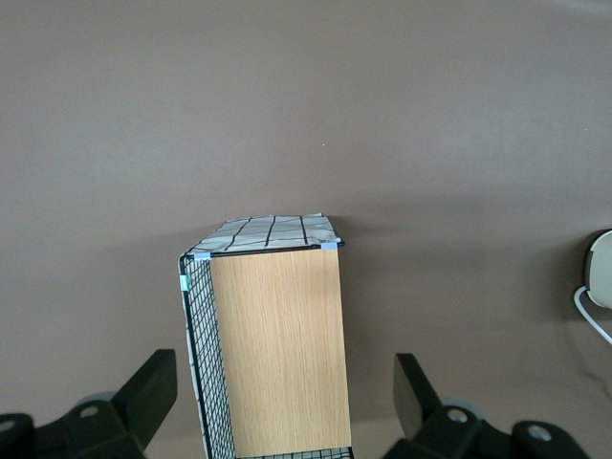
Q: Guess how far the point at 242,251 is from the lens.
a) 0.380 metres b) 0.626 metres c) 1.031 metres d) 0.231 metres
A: a) 0.380 metres
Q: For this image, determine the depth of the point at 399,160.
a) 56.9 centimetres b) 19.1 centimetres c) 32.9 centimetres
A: a) 56.9 centimetres
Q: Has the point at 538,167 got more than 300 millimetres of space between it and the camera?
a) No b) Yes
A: b) Yes
